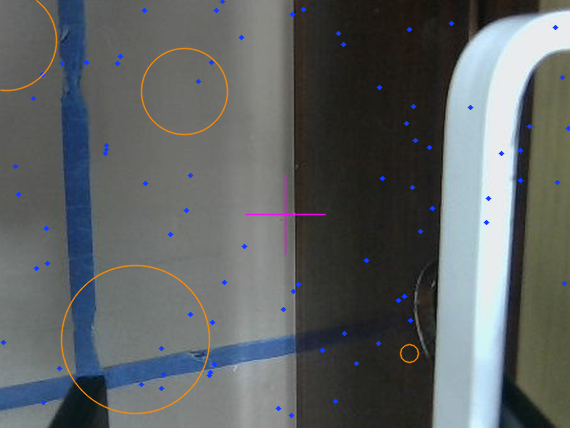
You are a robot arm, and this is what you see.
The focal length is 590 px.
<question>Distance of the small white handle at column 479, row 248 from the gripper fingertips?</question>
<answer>around 64mm</answer>
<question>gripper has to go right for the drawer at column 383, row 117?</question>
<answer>yes</answer>
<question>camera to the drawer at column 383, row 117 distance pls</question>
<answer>around 200mm</answer>
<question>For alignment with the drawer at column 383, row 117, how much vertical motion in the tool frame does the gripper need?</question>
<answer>up: 71mm</answer>
